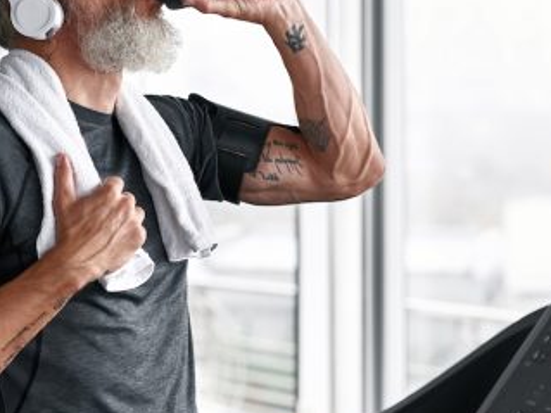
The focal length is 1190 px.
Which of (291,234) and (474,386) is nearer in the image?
(474,386)

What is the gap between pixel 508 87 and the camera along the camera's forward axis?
8.58 m

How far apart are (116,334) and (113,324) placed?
13 millimetres

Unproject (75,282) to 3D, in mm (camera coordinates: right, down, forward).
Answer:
(-204, 77, 1219)

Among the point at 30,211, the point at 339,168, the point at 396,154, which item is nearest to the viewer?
the point at 30,211

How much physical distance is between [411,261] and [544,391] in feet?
7.43

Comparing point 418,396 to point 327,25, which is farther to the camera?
point 327,25

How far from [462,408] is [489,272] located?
662 cm

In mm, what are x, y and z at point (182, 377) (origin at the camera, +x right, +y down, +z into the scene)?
(-110, 202, 1418)

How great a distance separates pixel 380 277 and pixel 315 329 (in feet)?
1.18

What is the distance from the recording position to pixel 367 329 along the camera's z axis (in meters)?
3.88

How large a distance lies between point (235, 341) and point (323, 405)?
1890 mm

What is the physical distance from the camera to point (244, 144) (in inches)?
64.3

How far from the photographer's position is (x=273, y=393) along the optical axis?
6.16m

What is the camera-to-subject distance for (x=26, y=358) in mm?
1304

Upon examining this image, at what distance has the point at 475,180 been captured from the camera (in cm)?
873

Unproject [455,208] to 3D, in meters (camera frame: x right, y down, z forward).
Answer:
(1.30, 0.01, 8.67)

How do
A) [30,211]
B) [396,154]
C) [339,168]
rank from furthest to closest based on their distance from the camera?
1. [396,154]
2. [339,168]
3. [30,211]

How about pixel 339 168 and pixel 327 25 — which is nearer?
pixel 339 168

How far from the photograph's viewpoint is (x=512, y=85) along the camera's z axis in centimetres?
852

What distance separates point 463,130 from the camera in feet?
25.4

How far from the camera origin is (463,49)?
669cm

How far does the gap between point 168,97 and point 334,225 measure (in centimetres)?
236
